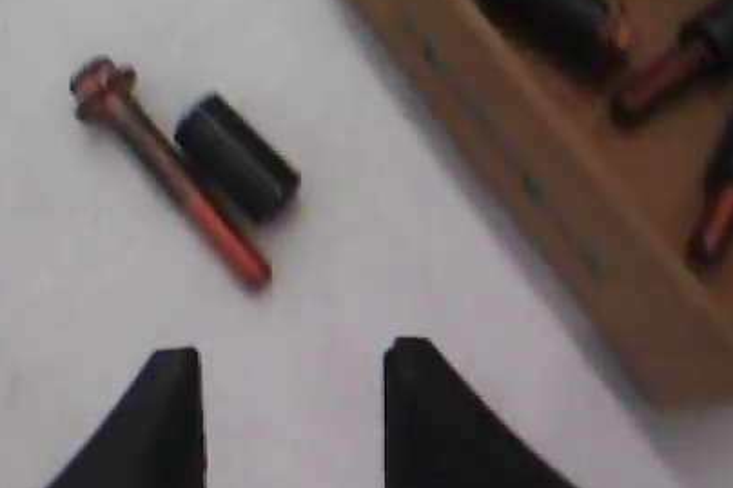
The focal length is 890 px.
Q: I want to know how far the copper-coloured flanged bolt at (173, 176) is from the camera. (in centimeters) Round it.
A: Around 24 cm.
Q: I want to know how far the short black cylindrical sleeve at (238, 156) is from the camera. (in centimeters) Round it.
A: Around 23 cm.
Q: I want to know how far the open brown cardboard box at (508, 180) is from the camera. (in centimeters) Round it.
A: Around 24 cm.
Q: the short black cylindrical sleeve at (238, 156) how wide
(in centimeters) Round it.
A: That'd be about 2 cm.
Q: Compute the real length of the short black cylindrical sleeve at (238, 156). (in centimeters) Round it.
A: 4 cm.
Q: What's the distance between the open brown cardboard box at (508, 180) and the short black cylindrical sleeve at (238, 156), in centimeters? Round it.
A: Straight line: 7 cm.
